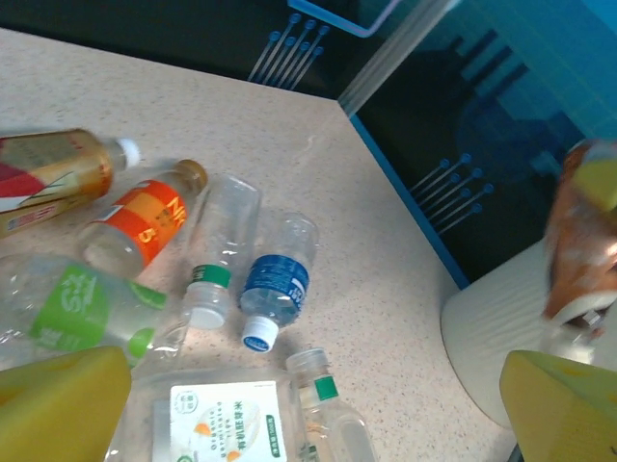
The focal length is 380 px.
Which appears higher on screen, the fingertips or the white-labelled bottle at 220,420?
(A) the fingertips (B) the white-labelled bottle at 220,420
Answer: A
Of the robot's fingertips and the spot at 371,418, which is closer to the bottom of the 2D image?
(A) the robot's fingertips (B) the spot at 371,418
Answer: B
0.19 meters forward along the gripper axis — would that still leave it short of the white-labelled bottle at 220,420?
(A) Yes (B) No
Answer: B
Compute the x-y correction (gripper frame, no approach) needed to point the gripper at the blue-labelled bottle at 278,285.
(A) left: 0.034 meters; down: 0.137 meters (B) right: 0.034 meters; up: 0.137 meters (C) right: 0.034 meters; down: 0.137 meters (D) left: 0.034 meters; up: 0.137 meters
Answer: A
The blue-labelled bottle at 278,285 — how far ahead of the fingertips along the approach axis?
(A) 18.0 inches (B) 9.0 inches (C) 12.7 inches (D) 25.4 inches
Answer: B
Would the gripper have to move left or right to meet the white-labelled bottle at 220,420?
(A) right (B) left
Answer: B
